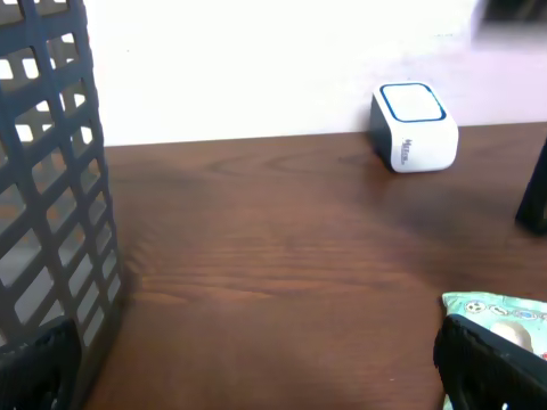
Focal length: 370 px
depth of the spot at pixel (x=427, y=122):
48.1 cm
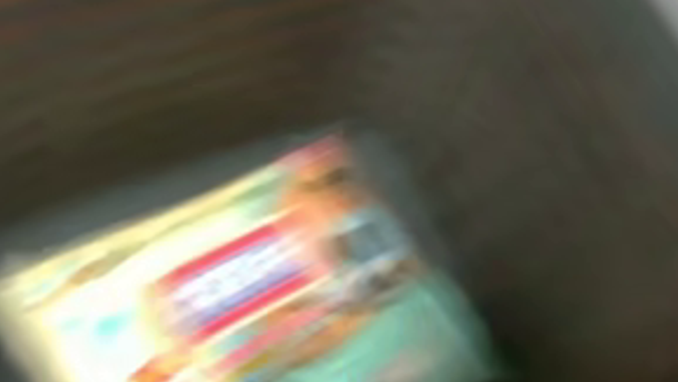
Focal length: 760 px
depth of the colourful box near (x=233, y=317):
45.2 cm
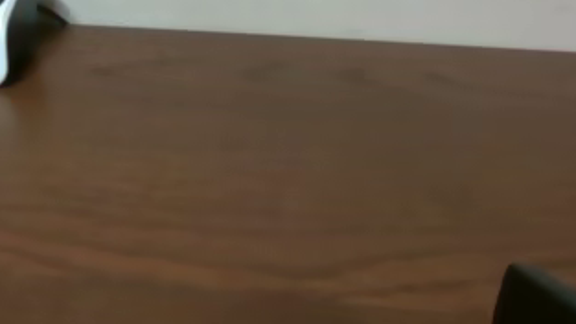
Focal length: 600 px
depth of the spot at pixel (x=177, y=164):
40.0 cm
